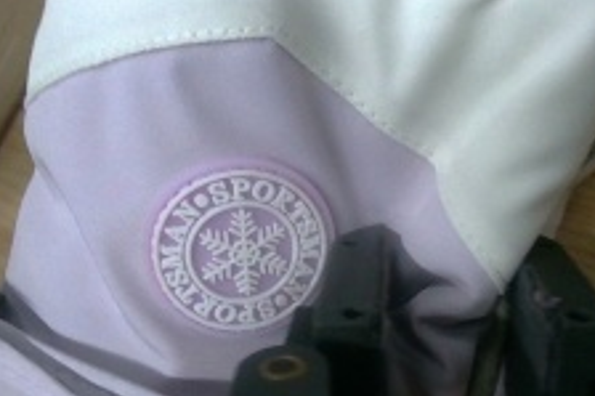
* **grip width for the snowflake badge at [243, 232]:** 3 cm
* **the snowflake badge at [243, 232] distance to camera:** 9 cm
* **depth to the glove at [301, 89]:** 9 cm
